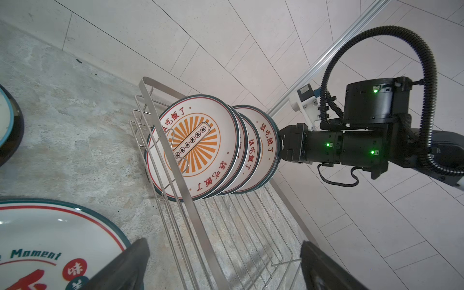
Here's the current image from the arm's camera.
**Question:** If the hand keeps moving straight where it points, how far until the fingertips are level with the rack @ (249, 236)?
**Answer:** 0.205 m

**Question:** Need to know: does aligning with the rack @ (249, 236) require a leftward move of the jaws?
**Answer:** no

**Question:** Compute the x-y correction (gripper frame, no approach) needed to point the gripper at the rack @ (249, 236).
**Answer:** 0.064 m right, then 0.253 m down

